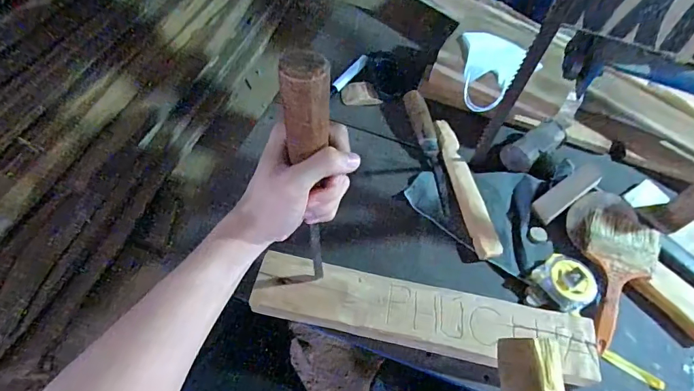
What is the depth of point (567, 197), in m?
0.589
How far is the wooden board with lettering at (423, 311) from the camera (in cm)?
48.8
